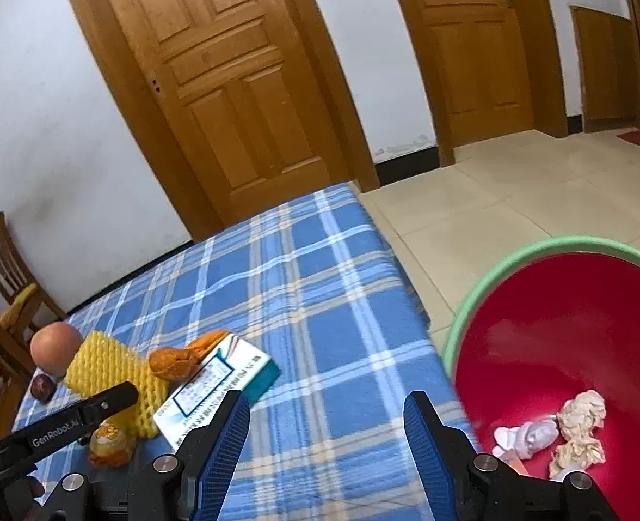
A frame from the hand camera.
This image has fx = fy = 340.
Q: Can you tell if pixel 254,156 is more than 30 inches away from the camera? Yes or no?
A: yes
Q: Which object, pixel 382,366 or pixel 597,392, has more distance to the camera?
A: It would be pixel 597,392.
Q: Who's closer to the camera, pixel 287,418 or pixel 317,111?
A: That would be pixel 287,418.
